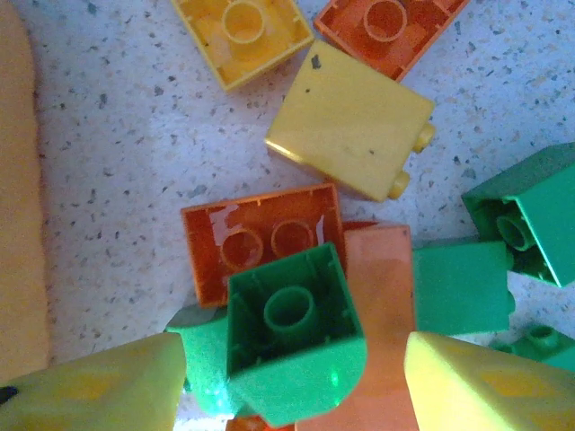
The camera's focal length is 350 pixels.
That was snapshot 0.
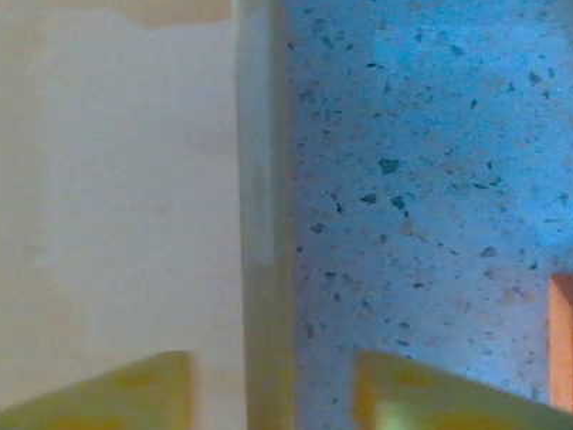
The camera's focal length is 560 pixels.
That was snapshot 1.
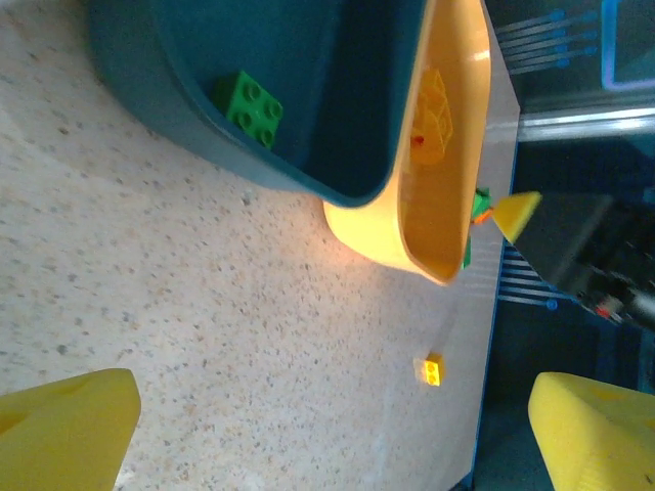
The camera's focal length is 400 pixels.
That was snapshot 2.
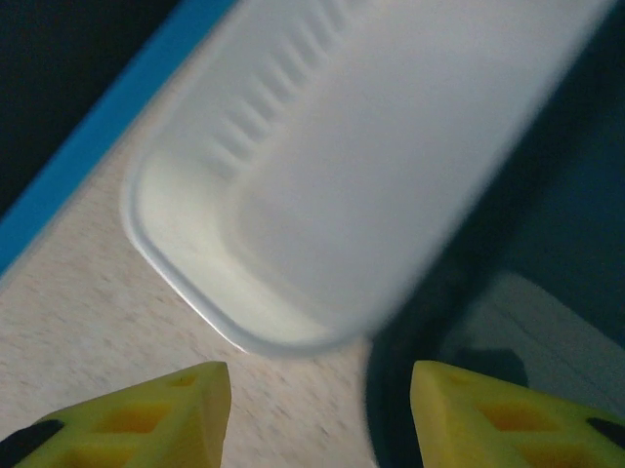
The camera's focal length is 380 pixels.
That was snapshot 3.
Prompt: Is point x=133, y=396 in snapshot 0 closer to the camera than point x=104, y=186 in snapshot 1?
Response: Yes.

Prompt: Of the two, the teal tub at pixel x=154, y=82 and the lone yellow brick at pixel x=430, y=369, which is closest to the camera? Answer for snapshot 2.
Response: The teal tub.

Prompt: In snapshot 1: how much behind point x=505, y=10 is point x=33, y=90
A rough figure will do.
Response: 0.02 metres.

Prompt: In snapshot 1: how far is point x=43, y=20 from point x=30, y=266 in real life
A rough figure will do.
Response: 0.06 metres.

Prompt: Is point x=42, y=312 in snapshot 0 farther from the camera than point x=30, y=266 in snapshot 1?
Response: No.

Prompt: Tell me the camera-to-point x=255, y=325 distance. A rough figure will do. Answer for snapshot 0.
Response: 0.10 metres.

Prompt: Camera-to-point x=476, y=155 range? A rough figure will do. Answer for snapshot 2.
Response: 0.37 metres.

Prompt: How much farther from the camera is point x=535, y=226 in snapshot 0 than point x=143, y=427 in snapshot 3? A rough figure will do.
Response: 0.03 metres.

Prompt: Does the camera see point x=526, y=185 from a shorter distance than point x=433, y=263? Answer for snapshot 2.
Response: No.

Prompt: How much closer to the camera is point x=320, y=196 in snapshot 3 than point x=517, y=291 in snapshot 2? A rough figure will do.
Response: 0.56 metres.

